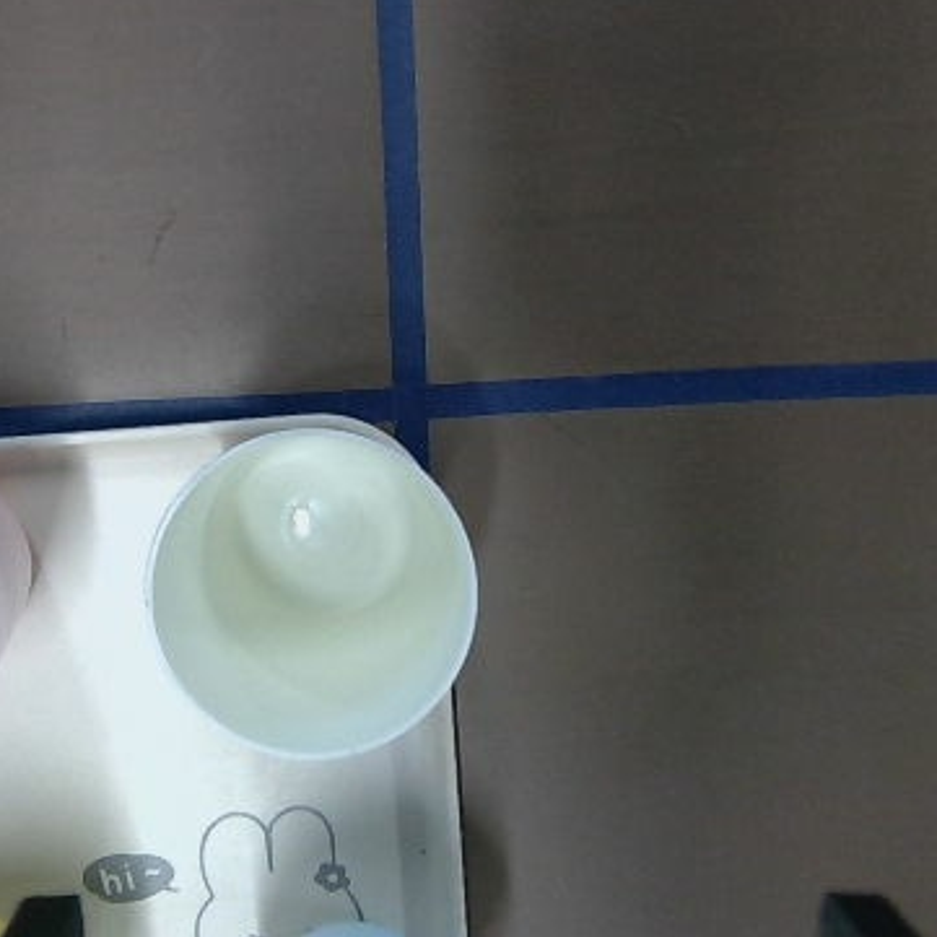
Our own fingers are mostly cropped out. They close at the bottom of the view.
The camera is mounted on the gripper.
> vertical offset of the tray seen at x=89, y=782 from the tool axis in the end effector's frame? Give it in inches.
It's 2.2 inches down in the gripper's frame.
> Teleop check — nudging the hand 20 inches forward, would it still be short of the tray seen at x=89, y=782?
nope
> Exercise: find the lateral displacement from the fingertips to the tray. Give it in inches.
It comes to 3.9 inches left.
